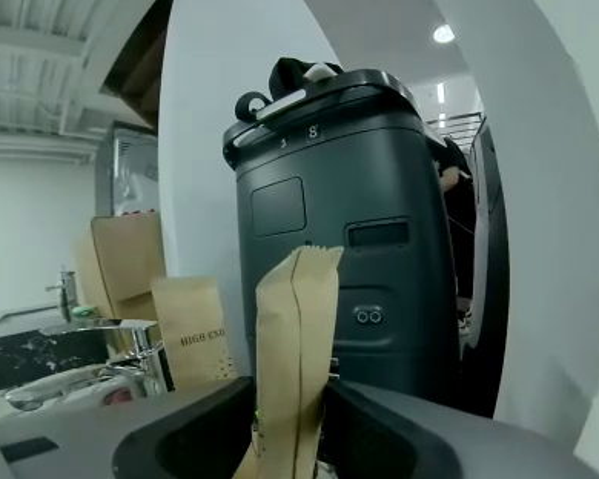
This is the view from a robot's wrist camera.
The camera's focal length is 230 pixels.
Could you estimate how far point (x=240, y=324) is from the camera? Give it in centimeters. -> around 79.5 centimeters
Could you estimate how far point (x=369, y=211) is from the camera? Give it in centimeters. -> around 44.4 centimeters
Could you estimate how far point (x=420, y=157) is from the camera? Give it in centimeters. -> around 44.2 centimeters
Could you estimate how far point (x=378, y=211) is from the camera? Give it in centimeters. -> around 43.7 centimeters
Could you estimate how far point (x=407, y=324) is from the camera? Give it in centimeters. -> around 40.9 centimeters
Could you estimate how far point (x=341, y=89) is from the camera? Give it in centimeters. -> around 41.2 centimeters
